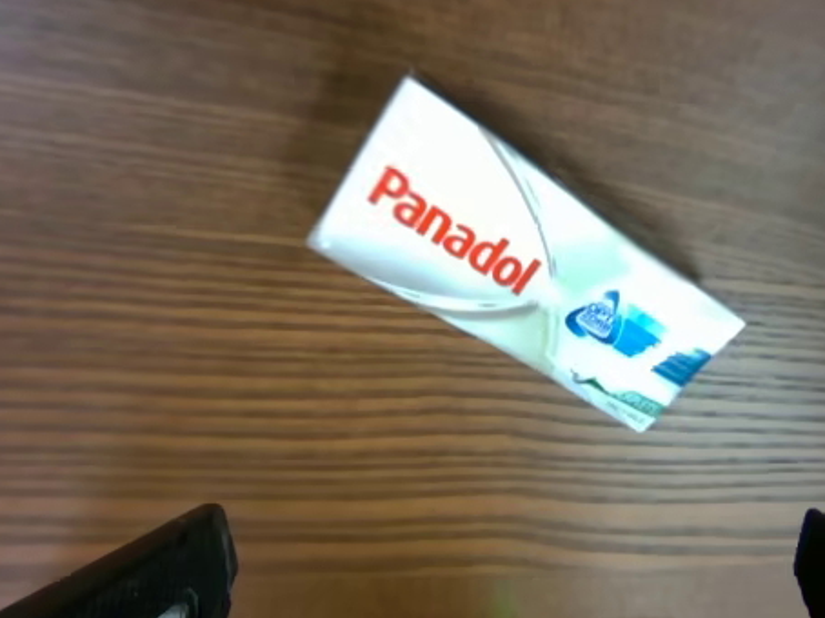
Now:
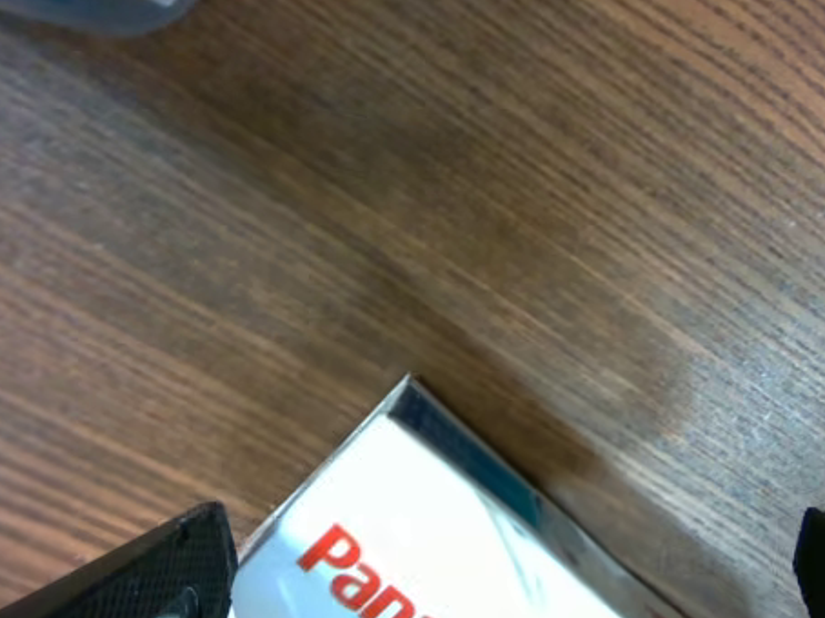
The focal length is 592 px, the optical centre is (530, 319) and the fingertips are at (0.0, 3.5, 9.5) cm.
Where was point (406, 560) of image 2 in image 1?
[438, 185]
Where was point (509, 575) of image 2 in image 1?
[510, 186]
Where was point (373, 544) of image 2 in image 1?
[415, 177]
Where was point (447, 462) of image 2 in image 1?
[459, 111]
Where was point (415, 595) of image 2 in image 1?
[449, 210]
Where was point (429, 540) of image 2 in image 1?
[447, 167]
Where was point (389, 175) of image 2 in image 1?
out of view
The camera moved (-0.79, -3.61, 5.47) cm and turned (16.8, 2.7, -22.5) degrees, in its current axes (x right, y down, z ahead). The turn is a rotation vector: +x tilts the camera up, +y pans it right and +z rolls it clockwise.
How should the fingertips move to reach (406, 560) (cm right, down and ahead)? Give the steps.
In image 1: (438, 185)
Lens distortion: small
With the camera's turn undone = (438, 185) rotated by (-16.8, -2.7, 22.5) degrees = (437, 327)
Disparity in y = 327 - 560 = -233 px
Pixels from centre = 327 - 319 = 8 px
Depth = (focal length * move down - pixels from centre * move ahead) / disparity = (592 * (-3.61) - 8 * 5.47) / (-233) = (-2137.12 - 43.76) / (-233) = -2180.88 / (-233) = 9.4 cm
Right of the camera = (x - centre x) * depth / focal length = (406 - 530) * 9.4 / 592 = -2.0 cm
Down from the camera = (y - centre y) * depth / focal length = (560 - 319) * 9.4 / 592 = 3.8 cm
Offset = (right, down, depth) - fingertips = (-2.0, 3.8, 9.4) - (0.0, 3.5, 9.5) = (-2.0, 0.3, -0.1) cm
Between the fingers? yes
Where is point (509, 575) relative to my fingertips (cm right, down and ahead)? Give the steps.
In image 1: (510, 186)
Lens distortion: small
With the camera's turn undone = (510, 186) rotated by (-16.8, -2.7, 22.5) degrees = (501, 354)
Disparity in y = 354 - 575 = -221 px
Pixels from centre = 354 - 319 = 35 px
Depth = (focal length * move down - pixels from centre * move ahead) / disparity = (592 * (-3.61) - 35 * 5.47) / (-221) = (-2137.12 - 191.45) / (-221) = -2328.57 / (-221) = 10.5 cm
Right of the camera = (x - centre x) * depth / focal length = (509 - 530) * 10.5 / 592 = -0.4 cm
Down from the camera = (y - centre y) * depth / focal length = (575 - 319) * 10.5 / 592 = 4.5 cm
Offset = (right, down, depth) - fingertips = (-0.4, 4.5, 10.5) - (0.0, 3.5, 9.5) = (-0.4, 1.0, 1.0) cm
Between the fingers? maybe
